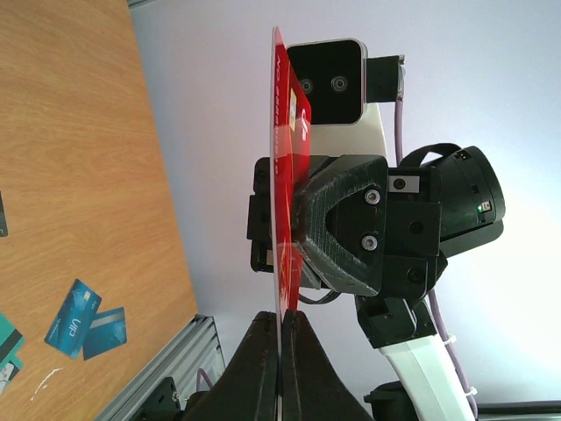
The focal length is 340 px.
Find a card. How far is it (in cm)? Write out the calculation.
Pixel: (67, 333)
Endpoints: (59, 349), (89, 289)
Apparent span = √((89 - 59)² + (349 - 289)²) = 67 px
Physical span ≈ 8.1 cm
Depth = focal length × physical span / apparent span = 340 × 8.1 / 67 = 41.1 cm
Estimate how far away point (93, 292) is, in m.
0.47
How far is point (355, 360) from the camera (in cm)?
73.8
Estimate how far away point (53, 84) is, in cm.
47.0
